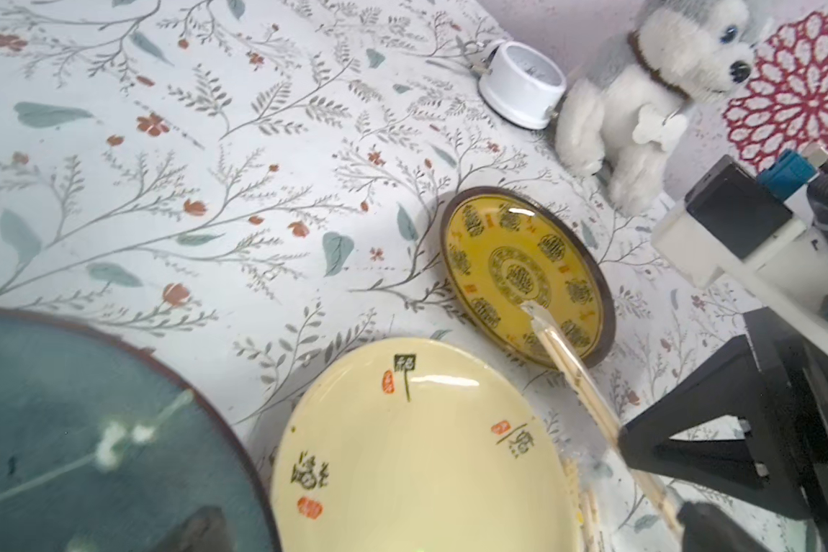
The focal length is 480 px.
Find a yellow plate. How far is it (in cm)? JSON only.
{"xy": [514, 254], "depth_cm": 36.7}
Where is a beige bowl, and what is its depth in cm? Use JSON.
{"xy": [423, 512], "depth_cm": 21.9}
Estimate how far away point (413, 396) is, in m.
0.247
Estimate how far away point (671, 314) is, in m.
0.428
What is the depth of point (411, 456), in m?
0.230
